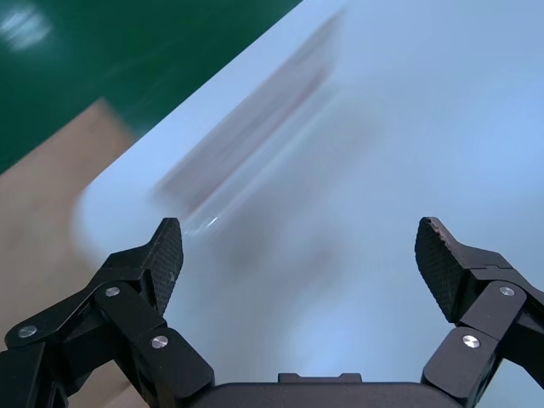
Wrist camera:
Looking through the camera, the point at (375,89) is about 338 mm away.
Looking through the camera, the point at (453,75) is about 343 mm away.
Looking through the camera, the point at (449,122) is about 334 mm away.
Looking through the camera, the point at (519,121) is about 334 mm away.
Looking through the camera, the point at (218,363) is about 282 mm away.
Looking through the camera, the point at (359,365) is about 285 mm away.
